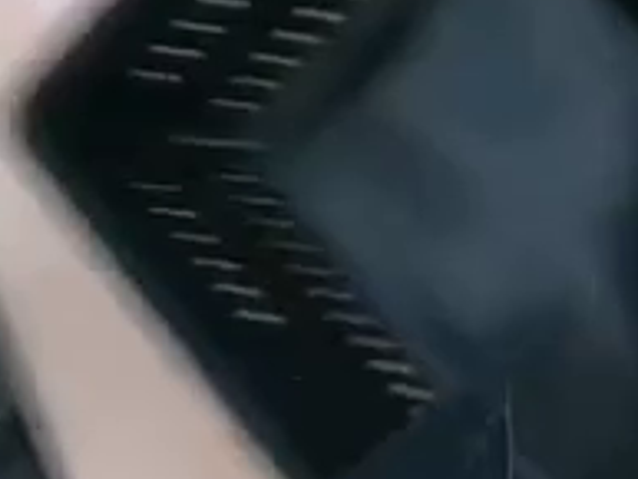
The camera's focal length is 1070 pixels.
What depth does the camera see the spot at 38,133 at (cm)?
29cm.

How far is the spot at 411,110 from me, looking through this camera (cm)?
25cm.

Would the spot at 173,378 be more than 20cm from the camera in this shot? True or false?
True.

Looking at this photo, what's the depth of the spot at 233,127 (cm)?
27cm.

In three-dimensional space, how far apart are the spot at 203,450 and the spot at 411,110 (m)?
0.10m.

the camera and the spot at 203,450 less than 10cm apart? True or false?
False.

